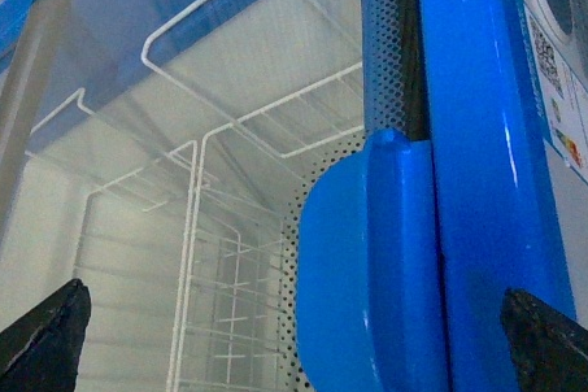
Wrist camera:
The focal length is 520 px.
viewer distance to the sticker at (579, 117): 207mm.
